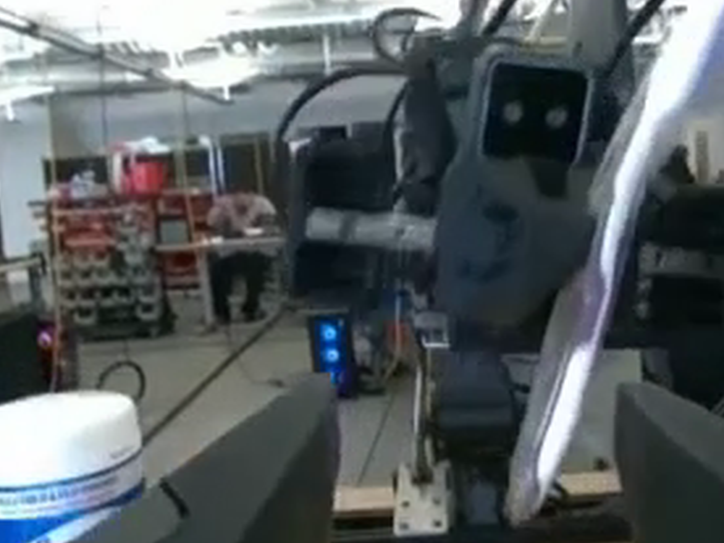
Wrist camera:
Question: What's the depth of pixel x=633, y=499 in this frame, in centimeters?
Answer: approximately 9.7 centimeters

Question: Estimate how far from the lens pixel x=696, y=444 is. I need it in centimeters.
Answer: approximately 8.4 centimeters

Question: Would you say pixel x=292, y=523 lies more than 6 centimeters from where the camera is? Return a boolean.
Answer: true

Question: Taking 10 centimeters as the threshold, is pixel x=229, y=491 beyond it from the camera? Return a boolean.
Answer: false

